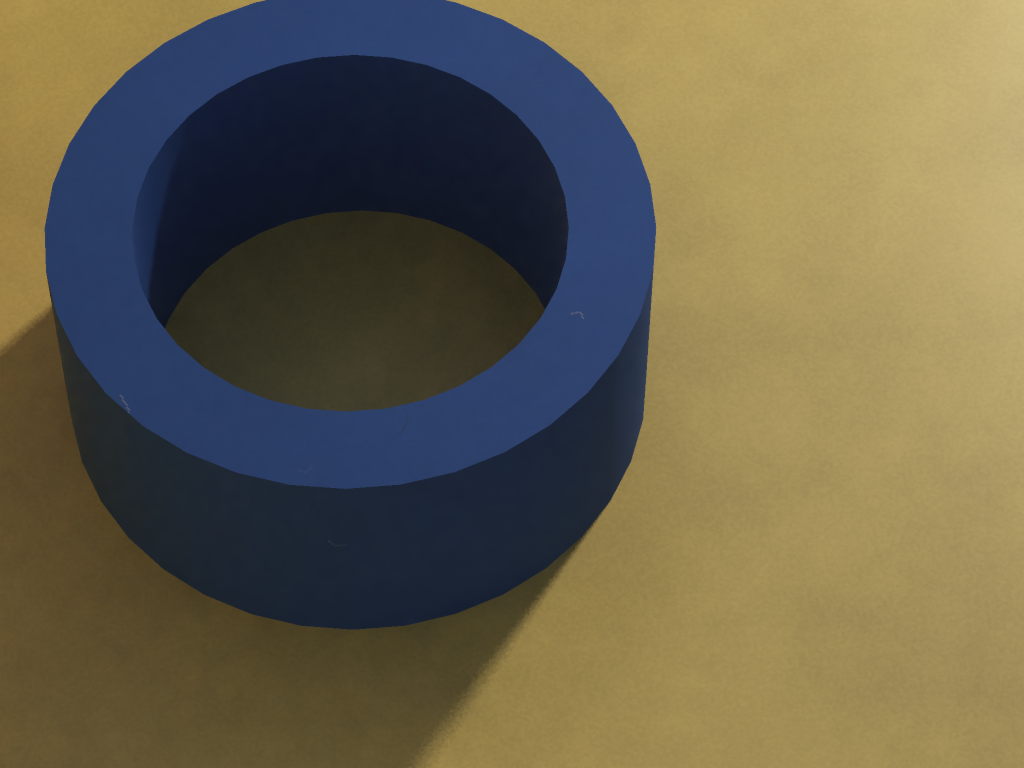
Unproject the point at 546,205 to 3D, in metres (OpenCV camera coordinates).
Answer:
(0.006, -0.032, 0.673)

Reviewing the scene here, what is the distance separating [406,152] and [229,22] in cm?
4.3

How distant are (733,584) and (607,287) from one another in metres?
0.06

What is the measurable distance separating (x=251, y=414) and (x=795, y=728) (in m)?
0.11

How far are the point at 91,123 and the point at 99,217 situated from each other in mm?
21

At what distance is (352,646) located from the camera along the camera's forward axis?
66.1cm

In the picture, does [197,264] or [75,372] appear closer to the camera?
[75,372]

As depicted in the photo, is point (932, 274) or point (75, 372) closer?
point (75, 372)

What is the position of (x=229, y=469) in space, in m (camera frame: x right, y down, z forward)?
(-0.047, 0.014, 0.624)

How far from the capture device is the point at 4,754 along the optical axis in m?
0.65

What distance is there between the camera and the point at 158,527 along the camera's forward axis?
65.6cm

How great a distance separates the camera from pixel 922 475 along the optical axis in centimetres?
68.1

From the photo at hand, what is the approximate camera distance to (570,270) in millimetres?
646

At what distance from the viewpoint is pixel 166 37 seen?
73.5cm

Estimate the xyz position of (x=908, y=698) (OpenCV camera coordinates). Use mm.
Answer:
(70, 55, 656)

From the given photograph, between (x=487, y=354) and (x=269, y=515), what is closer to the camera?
(x=269, y=515)

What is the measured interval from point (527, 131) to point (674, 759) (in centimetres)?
11.4

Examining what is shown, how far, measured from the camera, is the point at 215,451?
626 mm

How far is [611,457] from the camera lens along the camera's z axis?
664 mm

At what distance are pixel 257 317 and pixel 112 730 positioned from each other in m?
0.09

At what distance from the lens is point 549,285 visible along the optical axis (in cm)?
69.1
